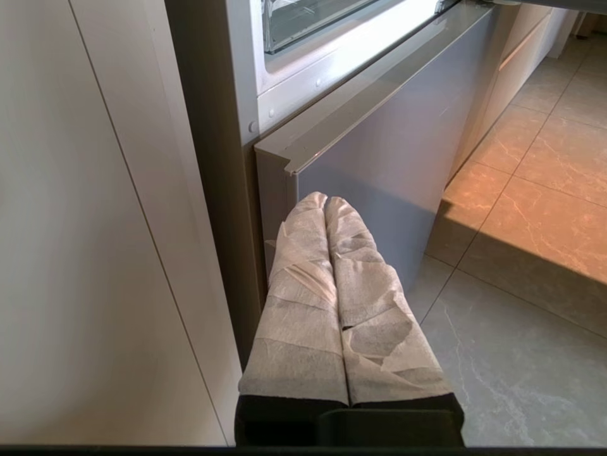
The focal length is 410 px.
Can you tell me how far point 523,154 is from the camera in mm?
1696

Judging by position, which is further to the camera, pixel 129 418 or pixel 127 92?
pixel 129 418

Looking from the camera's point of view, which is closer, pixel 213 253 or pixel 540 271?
pixel 213 253

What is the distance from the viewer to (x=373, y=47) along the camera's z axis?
1.707 ft

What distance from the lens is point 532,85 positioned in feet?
6.854

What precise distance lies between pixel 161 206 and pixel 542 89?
2.245 metres

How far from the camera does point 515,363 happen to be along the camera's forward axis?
1.071 meters

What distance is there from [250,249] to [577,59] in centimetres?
256.6

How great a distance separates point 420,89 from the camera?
0.540 meters

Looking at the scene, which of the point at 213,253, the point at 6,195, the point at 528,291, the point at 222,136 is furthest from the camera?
the point at 528,291

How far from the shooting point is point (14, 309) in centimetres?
26.1

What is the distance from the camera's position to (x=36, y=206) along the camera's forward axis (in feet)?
0.803

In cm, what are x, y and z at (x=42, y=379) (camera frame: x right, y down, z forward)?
(-20.0, 11.6, 30.5)

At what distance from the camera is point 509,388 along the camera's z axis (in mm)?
1026

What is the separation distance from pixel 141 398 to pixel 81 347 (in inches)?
5.19

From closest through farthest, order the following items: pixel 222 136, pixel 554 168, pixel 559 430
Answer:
pixel 222 136
pixel 559 430
pixel 554 168

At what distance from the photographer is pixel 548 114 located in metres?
1.903

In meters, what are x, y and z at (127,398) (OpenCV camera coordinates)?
(-0.179, 0.172, 0.407)

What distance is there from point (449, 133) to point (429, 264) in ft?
1.952

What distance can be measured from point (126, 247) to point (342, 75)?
0.309 metres

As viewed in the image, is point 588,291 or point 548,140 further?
point 548,140

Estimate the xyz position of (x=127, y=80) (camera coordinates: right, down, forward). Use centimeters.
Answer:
(-11.5, -9.6, 26.3)

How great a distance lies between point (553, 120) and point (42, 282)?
83.13 inches
